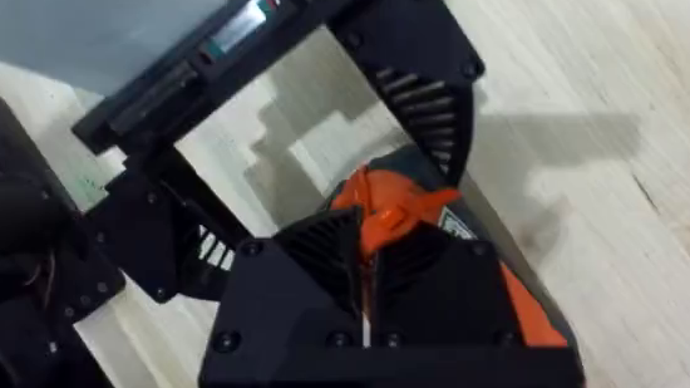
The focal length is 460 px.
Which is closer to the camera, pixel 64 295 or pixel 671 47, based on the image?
pixel 671 47

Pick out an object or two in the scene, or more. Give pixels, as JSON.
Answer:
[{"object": "bag", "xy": [531, 317]}]

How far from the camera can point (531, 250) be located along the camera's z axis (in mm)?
330

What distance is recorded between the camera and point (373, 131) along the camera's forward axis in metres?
0.342

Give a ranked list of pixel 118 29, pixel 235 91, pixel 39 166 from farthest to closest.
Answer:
pixel 39 166
pixel 235 91
pixel 118 29

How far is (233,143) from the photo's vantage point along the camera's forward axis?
0.365m

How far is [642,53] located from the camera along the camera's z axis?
0.298m

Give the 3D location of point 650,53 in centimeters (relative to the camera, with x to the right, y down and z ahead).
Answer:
(20.5, -9.4, 29.7)

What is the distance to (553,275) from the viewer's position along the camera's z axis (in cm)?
32.9

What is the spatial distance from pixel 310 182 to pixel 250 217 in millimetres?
58

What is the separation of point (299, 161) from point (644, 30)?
0.257 meters

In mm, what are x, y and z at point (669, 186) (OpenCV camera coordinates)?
(222, -5, 306)

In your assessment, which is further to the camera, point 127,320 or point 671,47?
point 127,320

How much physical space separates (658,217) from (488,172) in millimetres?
118

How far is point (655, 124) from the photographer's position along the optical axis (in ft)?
0.991

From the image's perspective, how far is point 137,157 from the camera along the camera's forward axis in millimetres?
189

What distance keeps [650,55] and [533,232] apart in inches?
5.60

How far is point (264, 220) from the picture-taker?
1.211 ft
